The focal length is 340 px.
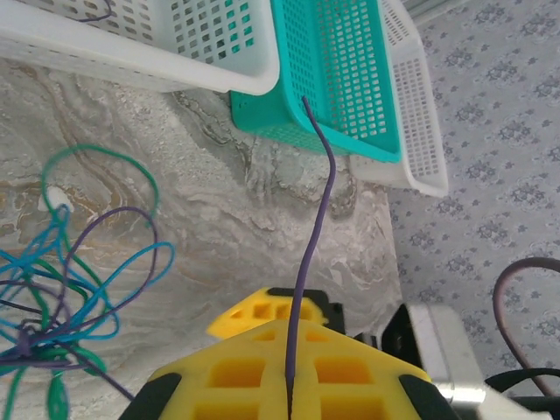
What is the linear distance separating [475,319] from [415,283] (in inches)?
4.97

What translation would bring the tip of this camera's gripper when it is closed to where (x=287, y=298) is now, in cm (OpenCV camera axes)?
(0.1, 1.8, 11.3)

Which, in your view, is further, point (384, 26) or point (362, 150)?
point (384, 26)

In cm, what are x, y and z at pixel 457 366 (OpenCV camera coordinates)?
(6.9, 6.2, 13.5)

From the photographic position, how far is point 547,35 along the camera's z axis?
59.0 cm

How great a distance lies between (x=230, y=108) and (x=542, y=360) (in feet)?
2.138

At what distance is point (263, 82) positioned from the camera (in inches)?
10.38

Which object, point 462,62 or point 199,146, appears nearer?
point 199,146

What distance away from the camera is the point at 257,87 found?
258 mm

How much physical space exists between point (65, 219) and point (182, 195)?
0.327 ft

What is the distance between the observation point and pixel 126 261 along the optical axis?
0.869 ft

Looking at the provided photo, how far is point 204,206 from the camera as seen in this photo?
332 millimetres

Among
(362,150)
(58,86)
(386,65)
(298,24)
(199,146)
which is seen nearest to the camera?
(58,86)

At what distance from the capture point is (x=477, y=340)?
2.100 feet

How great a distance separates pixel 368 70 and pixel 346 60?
0.040 m

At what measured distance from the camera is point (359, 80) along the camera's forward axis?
0.511 m

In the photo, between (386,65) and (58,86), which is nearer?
(58,86)

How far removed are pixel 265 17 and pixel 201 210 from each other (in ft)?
0.582

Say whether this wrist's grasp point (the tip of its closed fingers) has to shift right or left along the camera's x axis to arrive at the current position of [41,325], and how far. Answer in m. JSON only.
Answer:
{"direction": "left", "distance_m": 0.155}

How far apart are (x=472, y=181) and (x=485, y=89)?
6.93 inches

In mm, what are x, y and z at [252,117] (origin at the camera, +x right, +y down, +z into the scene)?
(-33, -96, 354)

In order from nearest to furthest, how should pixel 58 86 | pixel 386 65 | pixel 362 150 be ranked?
pixel 58 86 → pixel 362 150 → pixel 386 65

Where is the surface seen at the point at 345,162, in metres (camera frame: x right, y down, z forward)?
(0.101, -0.080, 0.570)

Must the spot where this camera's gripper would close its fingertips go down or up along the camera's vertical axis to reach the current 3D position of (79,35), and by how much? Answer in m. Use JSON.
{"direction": "up", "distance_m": 0.117}

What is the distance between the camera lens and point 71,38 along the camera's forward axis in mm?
156

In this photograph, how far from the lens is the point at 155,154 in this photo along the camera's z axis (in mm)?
299

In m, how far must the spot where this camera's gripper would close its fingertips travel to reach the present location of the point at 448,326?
0.090
